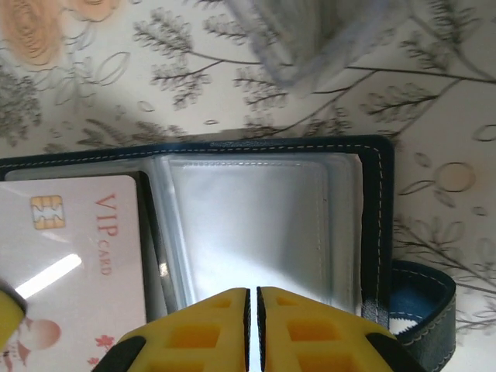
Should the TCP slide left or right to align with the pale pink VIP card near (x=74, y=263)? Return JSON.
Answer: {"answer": "left"}
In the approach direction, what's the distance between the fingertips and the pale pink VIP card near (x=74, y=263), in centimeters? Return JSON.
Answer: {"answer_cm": 1.5}
